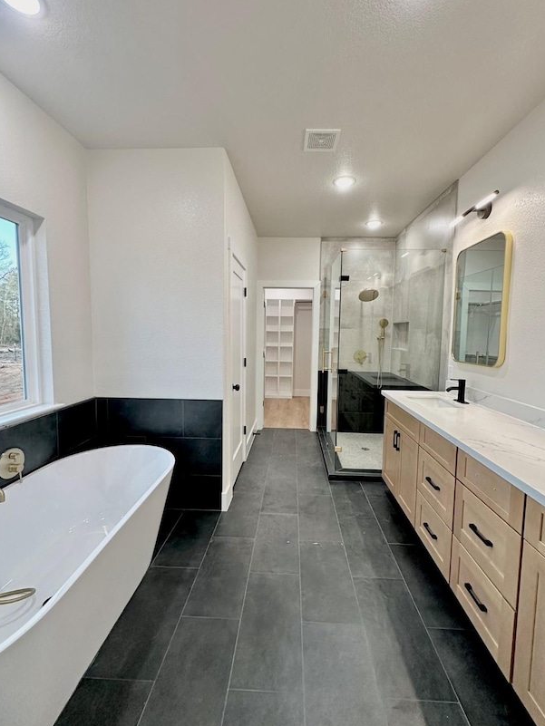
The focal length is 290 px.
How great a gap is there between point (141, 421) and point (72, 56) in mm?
2106

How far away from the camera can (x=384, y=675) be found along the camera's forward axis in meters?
1.22

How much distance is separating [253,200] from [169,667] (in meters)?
3.29

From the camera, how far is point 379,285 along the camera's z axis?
3880 millimetres

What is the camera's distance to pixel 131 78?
1.48 m

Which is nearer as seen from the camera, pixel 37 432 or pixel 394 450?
pixel 37 432

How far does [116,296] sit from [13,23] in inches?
53.6

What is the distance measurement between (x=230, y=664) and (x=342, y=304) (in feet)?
11.2

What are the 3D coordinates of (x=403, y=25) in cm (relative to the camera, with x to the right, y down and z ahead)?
(54, -140, 116)

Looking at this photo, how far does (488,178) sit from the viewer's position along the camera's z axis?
78.1 inches

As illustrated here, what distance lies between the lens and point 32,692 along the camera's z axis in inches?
34.6

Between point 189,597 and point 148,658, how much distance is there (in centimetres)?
30

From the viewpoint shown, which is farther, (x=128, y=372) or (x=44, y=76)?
(x=128, y=372)

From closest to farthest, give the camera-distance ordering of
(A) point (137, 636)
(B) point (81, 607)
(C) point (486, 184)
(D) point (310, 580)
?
(B) point (81, 607) < (A) point (137, 636) < (D) point (310, 580) < (C) point (486, 184)

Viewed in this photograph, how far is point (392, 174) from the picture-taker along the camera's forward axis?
2.31 meters

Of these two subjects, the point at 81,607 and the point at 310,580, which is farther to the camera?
the point at 310,580

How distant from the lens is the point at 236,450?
2.75m

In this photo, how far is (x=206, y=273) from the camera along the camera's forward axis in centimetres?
214

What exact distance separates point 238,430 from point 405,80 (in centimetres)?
271

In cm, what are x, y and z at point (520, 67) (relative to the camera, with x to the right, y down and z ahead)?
(117, -140, 132)

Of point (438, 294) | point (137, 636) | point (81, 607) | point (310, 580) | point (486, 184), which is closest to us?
point (81, 607)

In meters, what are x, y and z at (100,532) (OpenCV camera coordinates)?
(-1.04, 1.02, 1.84)

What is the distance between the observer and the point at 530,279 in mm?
1619
